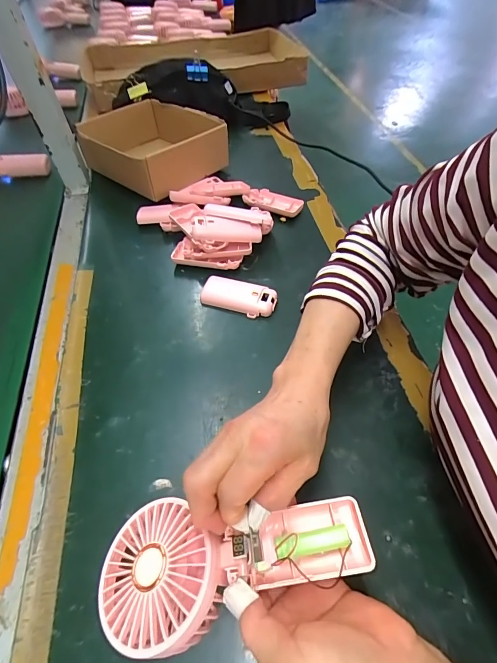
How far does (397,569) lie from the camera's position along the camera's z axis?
27.4cm

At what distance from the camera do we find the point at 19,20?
453 millimetres

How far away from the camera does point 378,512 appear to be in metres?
0.299

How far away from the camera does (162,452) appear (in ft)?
1.090

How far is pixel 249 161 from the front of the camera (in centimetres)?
67.8

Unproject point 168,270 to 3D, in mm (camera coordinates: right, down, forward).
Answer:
(-112, -86, 493)

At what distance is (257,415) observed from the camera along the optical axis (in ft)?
0.772

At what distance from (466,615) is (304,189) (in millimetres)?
587

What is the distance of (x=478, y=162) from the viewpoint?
248mm

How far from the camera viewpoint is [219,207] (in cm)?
48.0

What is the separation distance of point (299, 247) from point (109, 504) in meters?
0.391

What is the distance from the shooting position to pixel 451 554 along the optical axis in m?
0.282

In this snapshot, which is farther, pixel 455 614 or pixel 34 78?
pixel 34 78

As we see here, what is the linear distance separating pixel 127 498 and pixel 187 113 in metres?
0.671

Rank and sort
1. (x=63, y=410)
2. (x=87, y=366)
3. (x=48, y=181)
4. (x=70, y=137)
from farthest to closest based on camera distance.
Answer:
(x=48, y=181) > (x=70, y=137) > (x=87, y=366) > (x=63, y=410)

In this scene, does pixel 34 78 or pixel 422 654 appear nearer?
pixel 422 654

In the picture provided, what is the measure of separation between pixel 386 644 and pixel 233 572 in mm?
92

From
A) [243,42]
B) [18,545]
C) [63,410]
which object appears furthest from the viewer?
[243,42]

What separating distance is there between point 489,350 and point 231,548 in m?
0.217

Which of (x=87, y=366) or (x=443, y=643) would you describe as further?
(x=87, y=366)

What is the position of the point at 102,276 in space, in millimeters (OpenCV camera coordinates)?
(-202, -76, 487)

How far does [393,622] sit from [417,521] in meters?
0.114

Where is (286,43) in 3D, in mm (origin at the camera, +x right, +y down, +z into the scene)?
(119, -914, 1117)
